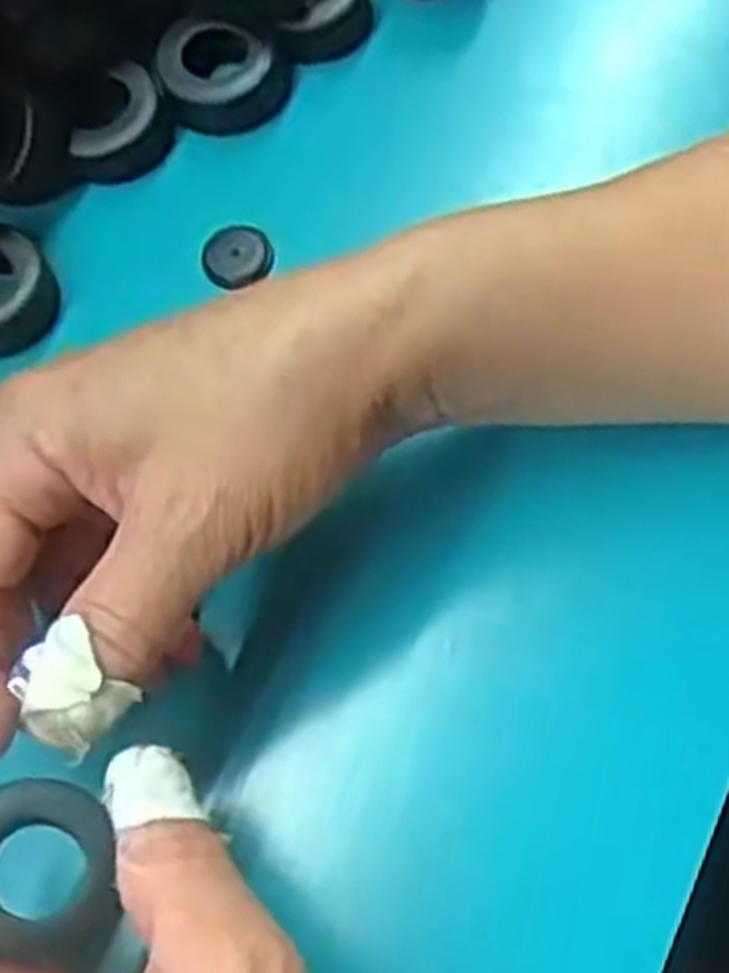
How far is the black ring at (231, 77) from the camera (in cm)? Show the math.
Opposite edges: (155, 71), (292, 72)
Physical span ~ 4.3 cm
Span in pixels = sqrt((292 - 155)**2 + (72 - 71)**2) = 137 px
Focal length ~ 1200 px
Depth = focal length * physical span / span in pixels = 1200 * 4.3 / 137 = 37.7 cm
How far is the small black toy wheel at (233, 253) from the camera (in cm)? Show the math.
Opposite edges: (200, 256), (274, 256)
Physical span ~ 2.3 cm
Span in pixels = 274 - 200 = 74 px
Depth = focal length * physical span / span in pixels = 1200 * 2.3 / 74 = 37.3 cm
